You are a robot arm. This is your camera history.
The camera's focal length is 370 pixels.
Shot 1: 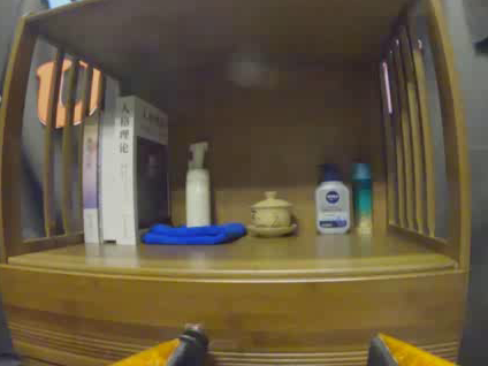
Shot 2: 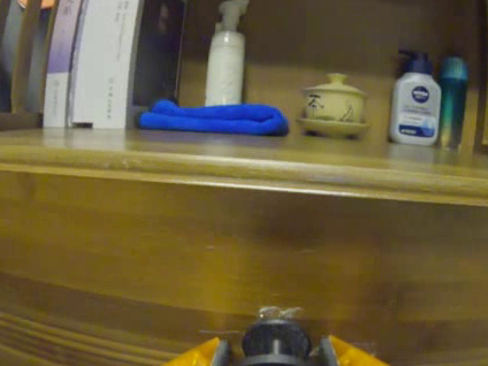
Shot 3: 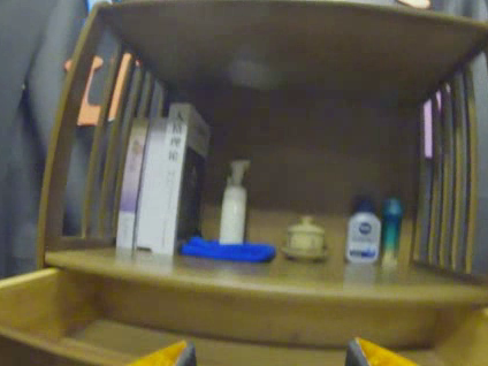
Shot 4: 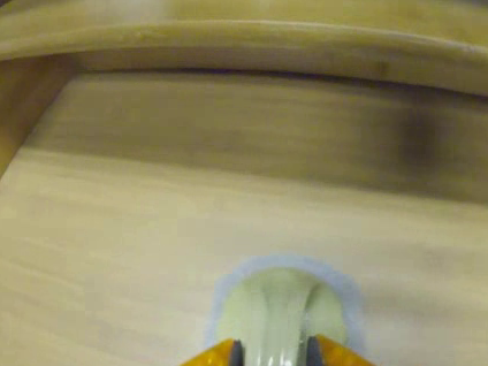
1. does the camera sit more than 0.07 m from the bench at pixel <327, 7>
Yes.
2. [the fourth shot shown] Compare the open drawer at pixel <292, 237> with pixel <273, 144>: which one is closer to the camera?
The open drawer at pixel <292, 237>.
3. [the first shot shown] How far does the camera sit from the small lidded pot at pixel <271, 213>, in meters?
0.601 m.
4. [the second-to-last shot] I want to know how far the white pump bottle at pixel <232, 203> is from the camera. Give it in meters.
0.671 m.
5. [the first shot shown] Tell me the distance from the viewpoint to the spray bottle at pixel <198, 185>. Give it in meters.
0.657 m.
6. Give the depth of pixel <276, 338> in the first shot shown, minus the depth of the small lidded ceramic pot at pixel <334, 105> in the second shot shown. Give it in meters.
-0.072 m.
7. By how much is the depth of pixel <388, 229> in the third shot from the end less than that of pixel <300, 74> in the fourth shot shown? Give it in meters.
0.163 m.
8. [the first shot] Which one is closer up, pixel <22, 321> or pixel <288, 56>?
Pixel <22, 321>.
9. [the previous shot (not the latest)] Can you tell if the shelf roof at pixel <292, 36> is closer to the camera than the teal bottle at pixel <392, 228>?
Yes.
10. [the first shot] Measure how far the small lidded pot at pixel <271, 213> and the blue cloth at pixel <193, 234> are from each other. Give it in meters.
0.135 m.
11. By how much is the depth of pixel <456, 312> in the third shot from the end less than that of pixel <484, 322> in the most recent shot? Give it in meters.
0.023 m.
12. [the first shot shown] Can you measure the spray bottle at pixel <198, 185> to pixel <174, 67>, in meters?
0.259 m.
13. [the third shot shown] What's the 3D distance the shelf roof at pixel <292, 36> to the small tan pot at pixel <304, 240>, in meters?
0.375 m.
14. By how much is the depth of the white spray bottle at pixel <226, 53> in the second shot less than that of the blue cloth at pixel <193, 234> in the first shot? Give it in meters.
0.133 m.
